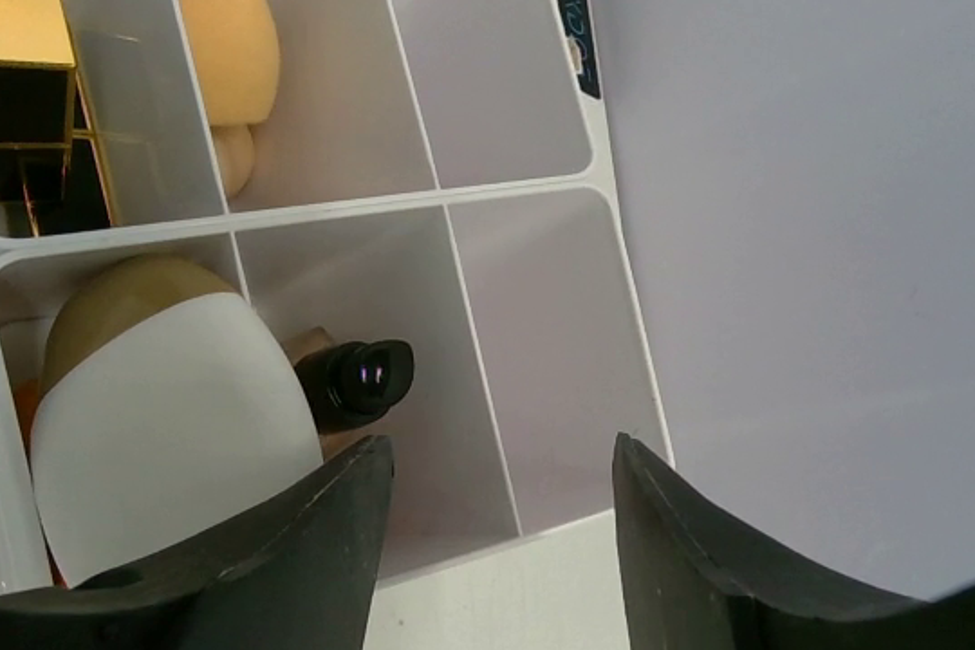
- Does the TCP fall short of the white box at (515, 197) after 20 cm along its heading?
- no
